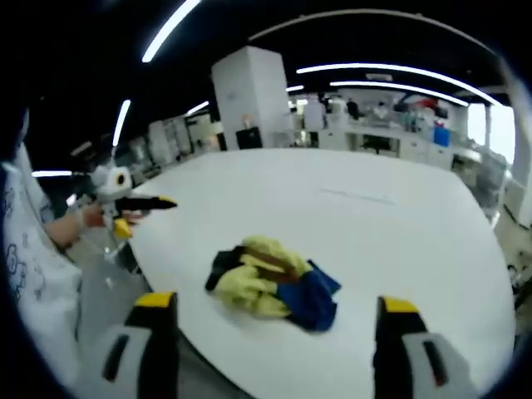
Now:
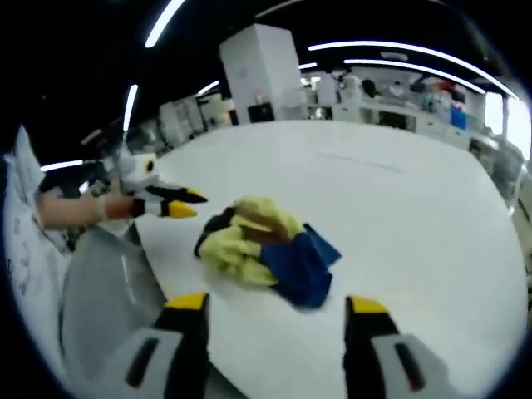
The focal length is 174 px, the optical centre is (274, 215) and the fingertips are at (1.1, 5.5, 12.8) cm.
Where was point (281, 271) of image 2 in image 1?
[294, 304]
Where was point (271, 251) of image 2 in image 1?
[285, 288]
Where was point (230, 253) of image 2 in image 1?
[248, 290]
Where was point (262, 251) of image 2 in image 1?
[278, 289]
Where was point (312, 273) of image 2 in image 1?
[320, 303]
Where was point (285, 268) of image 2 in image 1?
[297, 302]
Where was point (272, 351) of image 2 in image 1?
[291, 369]
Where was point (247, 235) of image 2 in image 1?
[262, 275]
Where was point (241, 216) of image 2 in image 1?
[252, 255]
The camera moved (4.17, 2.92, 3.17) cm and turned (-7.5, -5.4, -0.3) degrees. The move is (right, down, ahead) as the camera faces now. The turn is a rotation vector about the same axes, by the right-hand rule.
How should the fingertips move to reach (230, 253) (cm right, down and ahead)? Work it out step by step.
Same point in image 1: (248, 290)
Lens distortion: small
Corrected for the turn = (248, 290) rotated by (7.5, 5.4, 0.3) degrees = (265, 264)
Shift in x = 265 - 230 = 35 px
Pixels from centre = 265 - 274 = -9 px
Depth = (focal length * move right - pixels from centre * move ahead) / shift = (174 * 4.17 - (-9) * 3.17) / 35 = (725.58 - (-28.53)) / 35 = 754.11 / 35 = 21.5 cm
Right of the camera ~ -5.6 cm
Down from the camera ~ 4.9 cm
From the fingertips = (right, down, depth) - fingertips = (-5.6, 4.9, 21.5) - (1.1, 5.5, 12.8) = (-6.7, -0.6, 8.7) cm
If I closed now, would that point be between the fingertips? no
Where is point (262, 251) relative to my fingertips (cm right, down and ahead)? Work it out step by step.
Same point in image 1: (278, 289)
Lens distortion: small
Corrected for the turn = (278, 289) rotated by (7.5, 5.4, 0.3) degrees = (294, 264)
Shift in x = 294 - 262 = 32 px
Pixels from centre = 294 - 274 = 20 px
Depth = (focal length * move right - pixels from centre * move ahead) / shift = (174 * 4.17 - 20 * 3.17) / 32 = (725.58 - 63.4) / 32 = 662.18 / 32 = 20.7 cm
Right of the camera = (x - centre x) * depth / focal length = (262 - 274) * 20.7 / 174 = -1.4 cm
Down from the camera = (y - centre y) * depth / focal length = (251 - 215) * 20.7 / 174 = 4.3 cm
From the fingertips = (right, down, depth) - fingertips = (-1.4, 4.3, 20.7) - (1.1, 5.5, 12.8) = (-2.5, -1.2, 7.9) cm
If I closed now, would that point be between the fingertips? no
